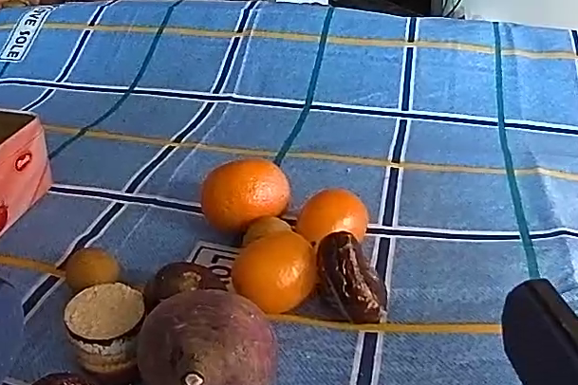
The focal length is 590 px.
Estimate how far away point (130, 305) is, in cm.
21.7
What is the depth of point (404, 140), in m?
0.416
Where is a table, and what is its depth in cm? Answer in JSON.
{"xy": [539, 221], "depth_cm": 30.5}
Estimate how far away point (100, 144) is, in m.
0.413
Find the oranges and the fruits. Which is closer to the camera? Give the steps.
Oranges: at (246, 195), depth ≈ 29.3 cm
Fruits: at (253, 277), depth ≈ 24.6 cm
Comparison: 24.6 < 29.3
Closer: fruits
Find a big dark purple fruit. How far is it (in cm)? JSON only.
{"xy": [209, 351], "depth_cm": 18.0}
